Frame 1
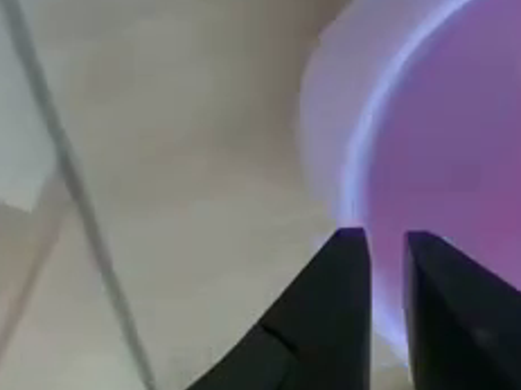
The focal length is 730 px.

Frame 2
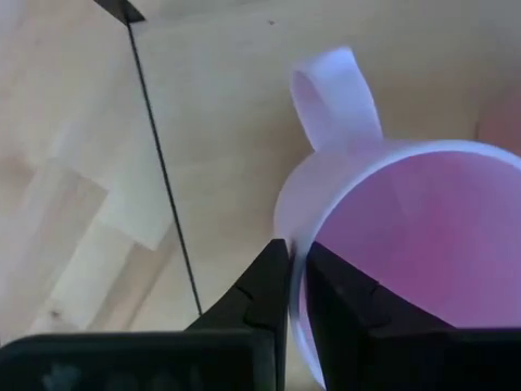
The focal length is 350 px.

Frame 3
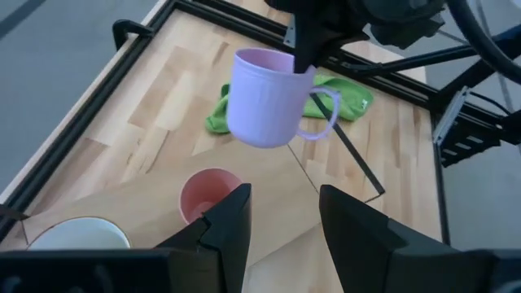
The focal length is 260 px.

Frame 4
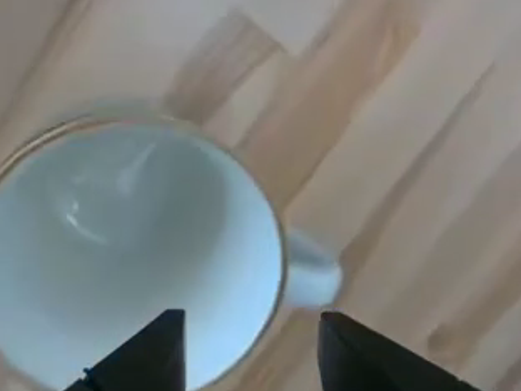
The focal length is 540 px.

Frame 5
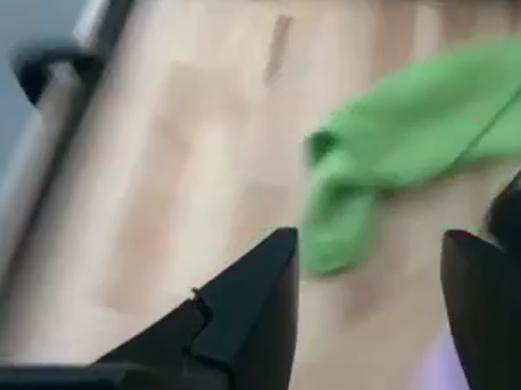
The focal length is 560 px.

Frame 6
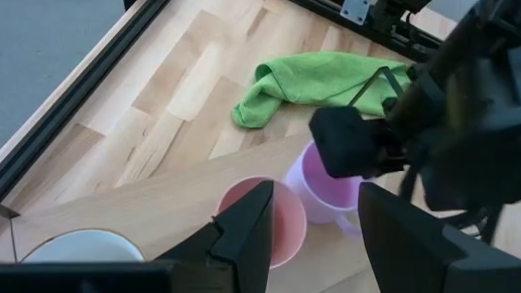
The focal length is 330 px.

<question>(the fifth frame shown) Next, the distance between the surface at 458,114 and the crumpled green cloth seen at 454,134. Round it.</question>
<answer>around 0.02 m</answer>
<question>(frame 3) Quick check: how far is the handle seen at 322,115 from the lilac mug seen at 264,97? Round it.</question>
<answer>around 0.38 m</answer>
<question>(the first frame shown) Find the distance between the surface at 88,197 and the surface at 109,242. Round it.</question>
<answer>around 0.02 m</answer>
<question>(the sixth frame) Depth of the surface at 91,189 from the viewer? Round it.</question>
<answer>around 0.42 m</answer>
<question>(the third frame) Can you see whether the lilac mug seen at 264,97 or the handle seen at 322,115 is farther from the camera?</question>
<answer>the handle</answer>
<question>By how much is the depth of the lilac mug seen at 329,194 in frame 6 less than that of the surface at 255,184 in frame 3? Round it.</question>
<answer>0.09 m</answer>
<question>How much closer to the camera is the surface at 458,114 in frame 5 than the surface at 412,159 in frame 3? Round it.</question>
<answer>0.19 m</answer>
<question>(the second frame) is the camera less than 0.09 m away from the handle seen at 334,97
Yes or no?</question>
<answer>no</answer>
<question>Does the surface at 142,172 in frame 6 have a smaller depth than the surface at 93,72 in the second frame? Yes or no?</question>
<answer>no</answer>
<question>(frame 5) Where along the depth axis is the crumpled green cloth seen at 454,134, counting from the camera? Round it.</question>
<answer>around 0.43 m</answer>
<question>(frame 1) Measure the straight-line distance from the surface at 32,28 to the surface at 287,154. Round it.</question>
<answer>around 0.10 m</answer>
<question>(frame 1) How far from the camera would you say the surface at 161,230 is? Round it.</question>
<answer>around 0.27 m</answer>
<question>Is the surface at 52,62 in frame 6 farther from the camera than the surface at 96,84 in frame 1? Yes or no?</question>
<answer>yes</answer>
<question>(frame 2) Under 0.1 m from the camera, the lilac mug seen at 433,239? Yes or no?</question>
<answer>no</answer>
